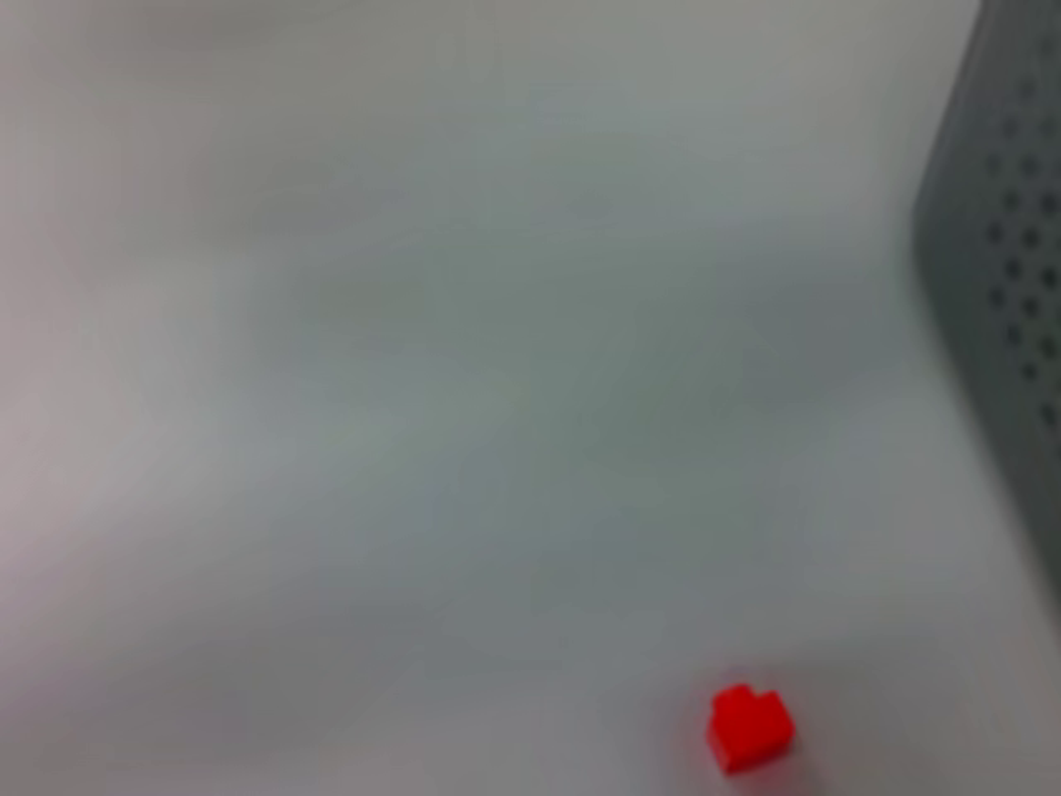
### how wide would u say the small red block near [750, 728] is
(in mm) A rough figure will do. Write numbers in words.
Eighteen millimetres.

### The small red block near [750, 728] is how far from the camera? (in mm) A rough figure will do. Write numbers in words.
Two hundred ten millimetres.

